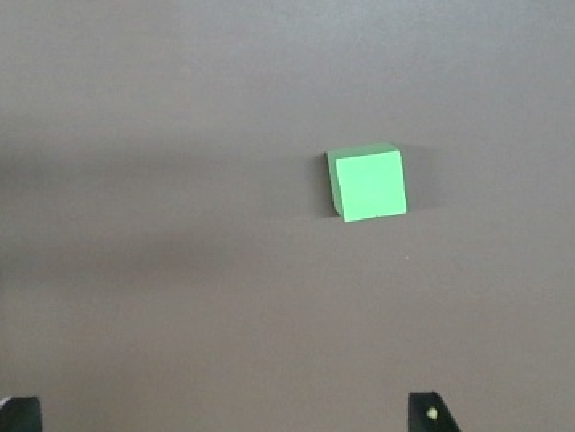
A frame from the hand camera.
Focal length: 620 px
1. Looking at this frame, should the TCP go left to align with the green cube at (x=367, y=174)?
No.
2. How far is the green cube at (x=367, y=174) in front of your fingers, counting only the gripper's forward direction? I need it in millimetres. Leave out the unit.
403
